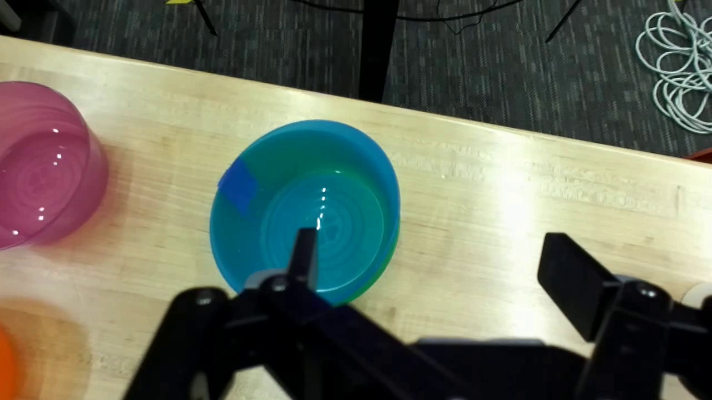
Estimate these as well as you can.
How far into the scene is the spot at pixel (176, 28), counting from the camera? Answer in cm. A rough figure will do. -> 143 cm
How far into the scene is the spot at pixel (657, 230), counting from the camera? Answer in cm. A rough figure will do. -> 31 cm
How far into the scene is the blue bowl located at (339, 223), counting from the camera? Answer in cm. A rough figure will do. -> 28 cm
